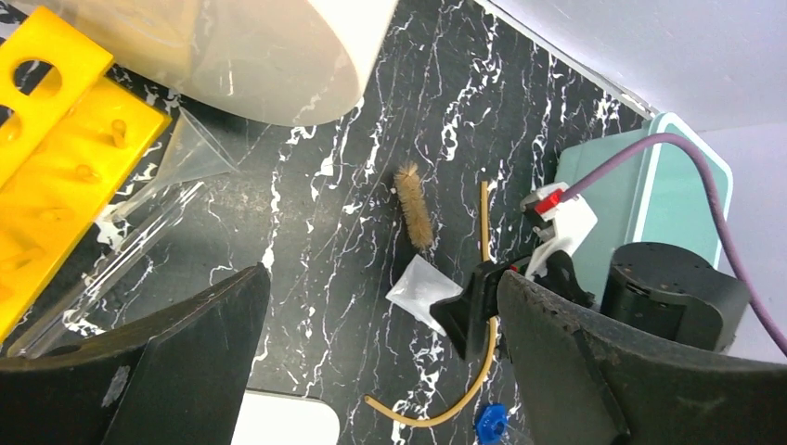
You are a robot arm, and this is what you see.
(1) What is the current distance between the fingertips and the tan rubber tube located at (414, 422)?
Solution: ~382mm.
(2) Which way should the end effector shift to line up with the brush located at (408, 180), left or right?
Solution: Right.
(3) How far must the jaws travel forward to reach the level of the brush located at (408, 180)?
Solution: ~223mm.
